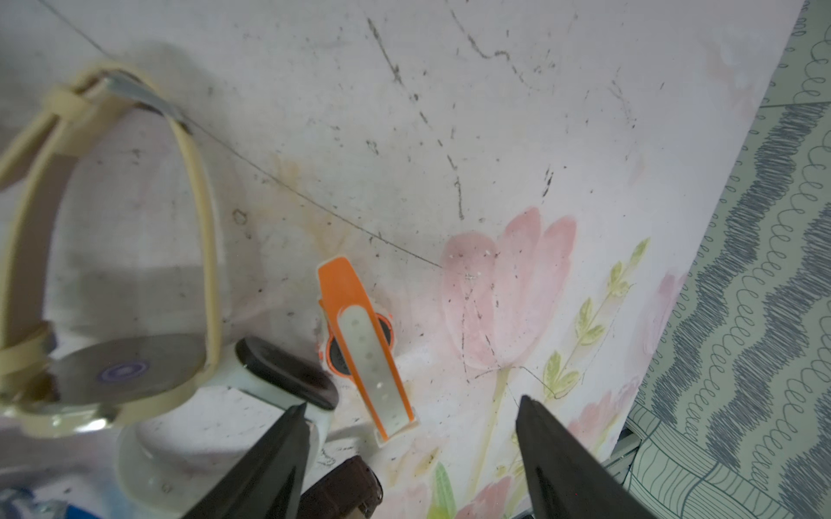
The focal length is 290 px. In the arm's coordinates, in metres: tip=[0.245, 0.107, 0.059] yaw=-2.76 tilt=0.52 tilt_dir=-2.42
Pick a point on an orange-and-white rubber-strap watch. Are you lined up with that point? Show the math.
Orange-and-white rubber-strap watch: at (364, 342)
Going straight down, the gripper lands at: (403, 405)
Offset right in the image ≈ -0.012 m
Offset up in the image ≈ 0.024 m
Image right, in the arm's axes = (cos(yaw), sin(yaw)) = (cos(-2.76), sin(-2.76)) = (-0.928, -0.372)
Image up, in the arm's axes = (-sin(yaw), cos(yaw)) = (0.372, -0.928)
Move = offset right × image right + offset up × image up = -0.012 × (-0.928, -0.372) + 0.024 × (0.372, -0.928) = (0.020, -0.018) m
New position = tip + move = (0.245, 0.107) + (0.020, -0.018) = (0.265, 0.089) m
Distance to move = √(0.020² + (-0.018)²) = 0.027 m
Lined up (within 0.02 m)? 0.027 ≥ 0.02, so no
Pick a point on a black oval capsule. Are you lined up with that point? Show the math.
Black oval capsule: at (288, 377)
Going straight down, the gripper lands at: (403, 405)
Offset right in the image ≈ -0.033 m
Offset up in the image ≈ 0.008 m
Image right, in the arm's axes = (cos(yaw), sin(yaw)) = (cos(-2.76), sin(-2.76)) = (-0.928, -0.372)
Image up, in the arm's axes = (-sin(yaw), cos(yaw)) = (0.372, -0.928)
Move = offset right × image right + offset up × image up = -0.033 × (-0.928, -0.372) + 0.008 × (0.372, -0.928) = (0.034, 0.005) m
New position = tip + move = (0.245, 0.107) + (0.034, 0.005) = (0.279, 0.112) m
Distance to move = √(0.034² + 0.005²) = 0.034 m
Lined up (within 0.02 m)? 0.034 ≥ 0.02, so no
